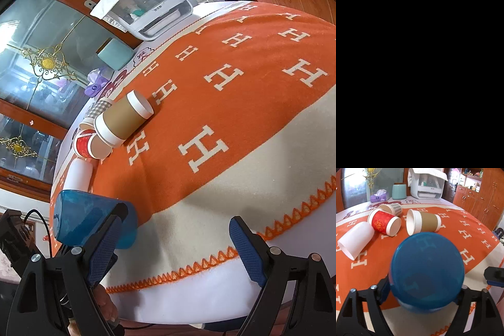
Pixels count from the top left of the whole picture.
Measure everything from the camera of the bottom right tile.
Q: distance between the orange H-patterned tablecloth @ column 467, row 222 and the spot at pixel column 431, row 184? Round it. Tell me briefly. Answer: Best guess: 44 cm.
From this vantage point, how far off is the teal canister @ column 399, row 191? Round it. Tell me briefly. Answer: Maybe 44 cm.
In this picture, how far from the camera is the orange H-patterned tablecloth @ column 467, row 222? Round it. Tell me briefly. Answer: Close to 35 cm.
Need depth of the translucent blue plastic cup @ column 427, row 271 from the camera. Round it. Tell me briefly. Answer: Estimated at 6 cm.
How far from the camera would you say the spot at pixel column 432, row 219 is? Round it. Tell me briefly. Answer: Looks like 20 cm.
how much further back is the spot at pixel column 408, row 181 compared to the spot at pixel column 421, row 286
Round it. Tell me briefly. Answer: The spot at pixel column 408, row 181 is farther by 43 cm.
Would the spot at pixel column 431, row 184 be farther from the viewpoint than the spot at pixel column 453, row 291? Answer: yes
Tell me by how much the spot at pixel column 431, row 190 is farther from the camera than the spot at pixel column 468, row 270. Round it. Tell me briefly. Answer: Estimated 32 cm.
